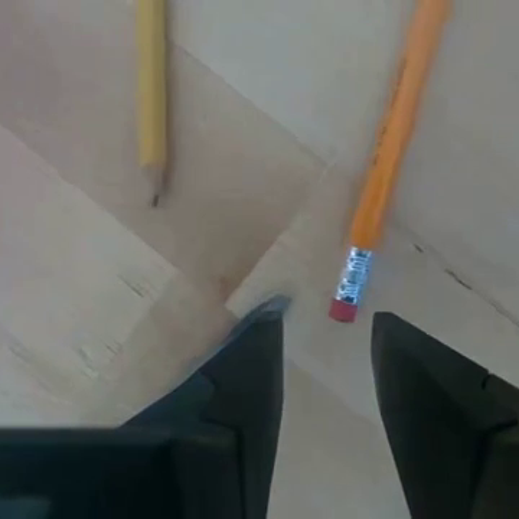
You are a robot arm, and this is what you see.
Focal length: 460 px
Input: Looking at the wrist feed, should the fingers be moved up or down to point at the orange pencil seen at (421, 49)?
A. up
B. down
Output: A.
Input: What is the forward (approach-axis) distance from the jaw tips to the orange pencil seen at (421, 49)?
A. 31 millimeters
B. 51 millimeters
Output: A.
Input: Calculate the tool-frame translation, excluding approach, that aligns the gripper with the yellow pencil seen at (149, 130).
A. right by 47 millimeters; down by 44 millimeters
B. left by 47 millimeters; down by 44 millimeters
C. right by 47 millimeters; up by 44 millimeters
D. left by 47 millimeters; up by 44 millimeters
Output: D.
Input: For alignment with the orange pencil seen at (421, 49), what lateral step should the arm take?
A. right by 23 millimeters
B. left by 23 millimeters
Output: A.
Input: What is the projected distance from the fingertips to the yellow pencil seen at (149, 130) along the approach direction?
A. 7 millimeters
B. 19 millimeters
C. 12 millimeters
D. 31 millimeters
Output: D.
